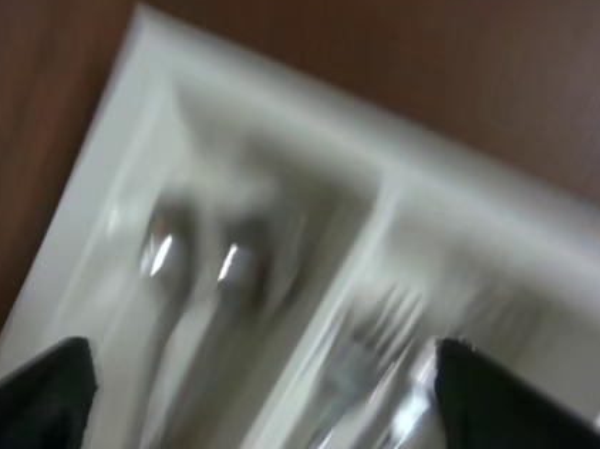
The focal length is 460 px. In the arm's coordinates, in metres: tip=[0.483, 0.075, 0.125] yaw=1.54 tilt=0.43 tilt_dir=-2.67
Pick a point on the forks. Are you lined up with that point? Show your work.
Forks: pixel (378, 350)
Going straight down, the gripper lands at: (317, 251)
Offset right in the image ≈ 0.028 m
Offset up in the image ≈ -0.047 m
Image right, in the arm's axes = (cos(yaw), sin(yaw)) = (cos(1.54), sin(1.54)) = (0.031, 1.000)
Image up, in the arm's axes = (-sin(yaw), cos(yaw)) = (-1.000, 0.031)
Move = offset right · image right + offset up · image up = 0.028 · (0.031, 1.000) + (-0.047) · (-1.000, 0.031) = (0.048, 0.027) m
Target = tip + move = (0.483, 0.075) + (0.048, 0.027) = (0.531, 0.102) m
Distance to move = √(0.048² + 0.027²) = 0.055 m
Lined up (within 0.02 m)? 0.055 ≥ 0.02, so no
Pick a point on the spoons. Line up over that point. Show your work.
Spoons: pixel (192, 257)
Going straight down, the gripper lands at: (317, 251)
Offset right in the image ≈ -0.064 m
Offset up in the image ≈ -0.006 m
Image right, in the arm's axes = (cos(yaw), sin(yaw)) = (cos(1.54), sin(1.54)) = (0.031, 1.000)
Image up, in the arm's axes = (-sin(yaw), cos(yaw)) = (-1.000, 0.031)
Move = offset right · image right + offset up · image up = -0.064 · (0.031, 1.000) + (-0.006) · (-1.000, 0.031) = (0.004, -0.064) m
Target = tip + move = (0.483, 0.075) + (0.004, -0.064) = (0.487, 0.011) m
Distance to move = √(0.004² + (-0.064)²) = 0.064 m
Already lined up (within 0.02 m)? 0.064 ≥ 0.02, so no
